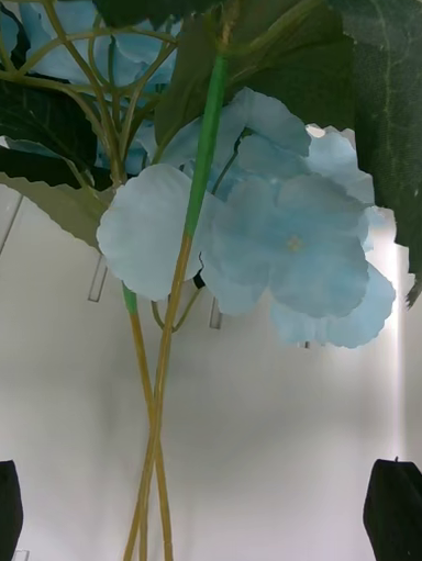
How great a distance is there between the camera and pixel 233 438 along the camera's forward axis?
0.201m

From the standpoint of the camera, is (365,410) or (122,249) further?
(365,410)

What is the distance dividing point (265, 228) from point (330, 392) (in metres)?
0.119

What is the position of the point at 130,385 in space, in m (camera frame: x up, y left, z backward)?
(-0.048, 0.037, -0.198)

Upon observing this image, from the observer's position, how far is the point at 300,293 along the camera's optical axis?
0.131m

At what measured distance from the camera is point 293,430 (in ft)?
0.681

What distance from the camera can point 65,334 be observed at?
0.655 ft

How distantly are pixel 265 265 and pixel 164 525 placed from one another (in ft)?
0.409

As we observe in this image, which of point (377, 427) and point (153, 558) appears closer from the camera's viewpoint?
point (153, 558)

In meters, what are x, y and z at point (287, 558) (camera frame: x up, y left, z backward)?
(-0.119, -0.032, -0.189)

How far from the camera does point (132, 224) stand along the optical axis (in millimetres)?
124

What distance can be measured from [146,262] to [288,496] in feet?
0.444

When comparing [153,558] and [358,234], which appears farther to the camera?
[153,558]

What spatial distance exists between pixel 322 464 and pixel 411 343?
0.257ft

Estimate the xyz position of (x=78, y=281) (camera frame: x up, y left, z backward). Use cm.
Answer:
(0.0, 6.5, -20.9)

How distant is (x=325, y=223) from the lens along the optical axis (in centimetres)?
13.3

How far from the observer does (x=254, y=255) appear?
0.131 metres

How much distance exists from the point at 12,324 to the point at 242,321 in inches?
4.32

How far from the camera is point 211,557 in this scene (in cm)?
18.3

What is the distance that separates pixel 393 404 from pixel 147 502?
0.419 ft

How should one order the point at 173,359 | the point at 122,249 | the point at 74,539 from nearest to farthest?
the point at 122,249 < the point at 74,539 < the point at 173,359

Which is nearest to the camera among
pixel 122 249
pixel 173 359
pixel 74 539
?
pixel 122 249

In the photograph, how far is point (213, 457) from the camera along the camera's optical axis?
0.644 feet
